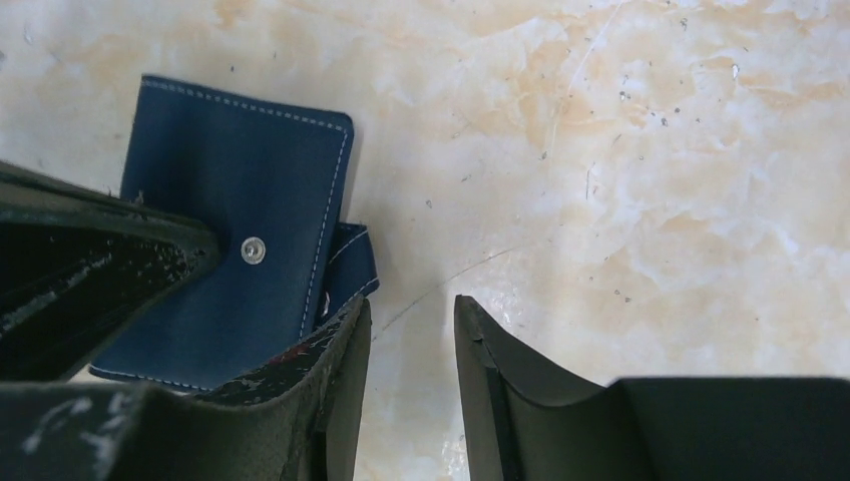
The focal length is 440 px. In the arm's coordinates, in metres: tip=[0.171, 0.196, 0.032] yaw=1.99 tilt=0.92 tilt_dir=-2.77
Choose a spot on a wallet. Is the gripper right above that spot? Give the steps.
Wallet: at (238, 159)
Where the gripper would land: (411, 298)
Offset right in the image ≈ -0.062 m
Offset up in the image ≈ 0.051 m
Image right, in the arm's axes = (cos(yaw), sin(yaw)) = (cos(1.99), sin(1.99)) = (-0.407, 0.913)
Image up, in the arm's axes = (-sin(yaw), cos(yaw)) = (-0.913, -0.407)
Move = offset right · image right + offset up · image up = -0.062 · (-0.407, 0.913) + 0.051 · (-0.913, -0.407) = (-0.021, -0.077) m
New position = tip + move = (0.171, 0.196) + (-0.021, -0.077) = (0.150, 0.119) m
Length of the move = √((-0.021)² + (-0.077)²) = 0.080 m
Lined up (within 0.02 m)? 0.080 ≥ 0.02, so no
